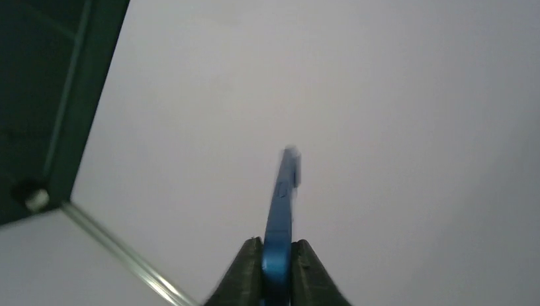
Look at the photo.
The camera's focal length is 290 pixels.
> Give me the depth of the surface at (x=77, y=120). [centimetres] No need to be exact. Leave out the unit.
182
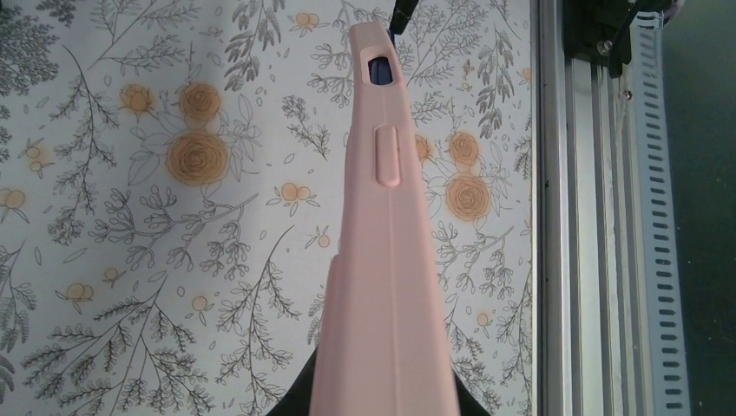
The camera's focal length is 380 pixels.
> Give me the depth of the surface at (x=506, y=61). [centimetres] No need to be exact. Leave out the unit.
34
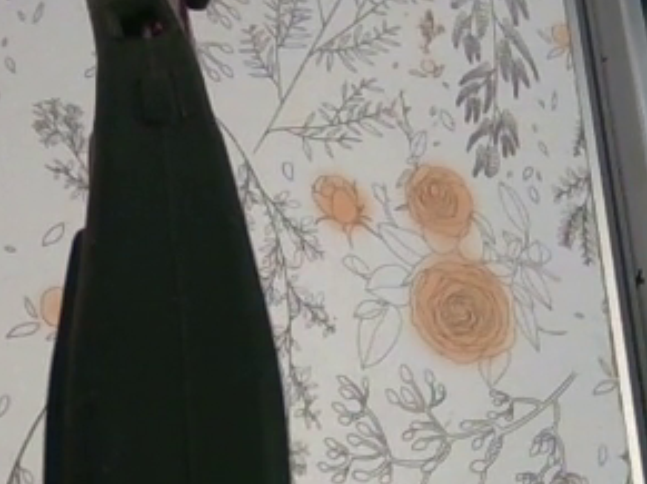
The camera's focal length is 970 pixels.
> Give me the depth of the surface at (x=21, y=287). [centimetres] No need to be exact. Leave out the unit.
29
